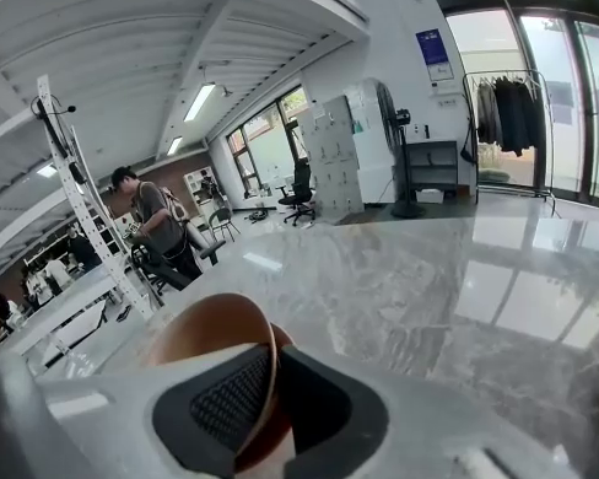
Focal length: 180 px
how far the spot at (300, 225) from the thin bowl wall at (200, 324)
Give it in feet. Reply in plain English.

About 11.1 feet apart.

I want to know how far the thin bowl wall at (200, 324) is from the camera. Give it in feet. Reply in plain English.

The camera is 0.4 feet from the thin bowl wall at (200, 324).

hey which is further back, the spot at (371, 241) or the spot at (300, 225)
Reply in plain English.

I'd go with the spot at (300, 225).

distance camera the spot at (271, 150)
Give it in feet. Reply in plain English.

Estimated at 15.0 feet.

Has the spot at (287, 225) got more than 9.6 feet of space between it and the camera?

yes

How far off is the spot at (233, 159) from whoever took this picture in feet? Reply in plain English.

Estimated at 18.0 feet.

How far is the spot at (371, 241) away from the spot at (271, 150) in feet? Reply in plain English.

Roughly 16.2 feet.

Which one is more distant from the lens: the spot at (333, 140) or the spot at (313, 231)? Reply in plain English.

Probably the spot at (333, 140).

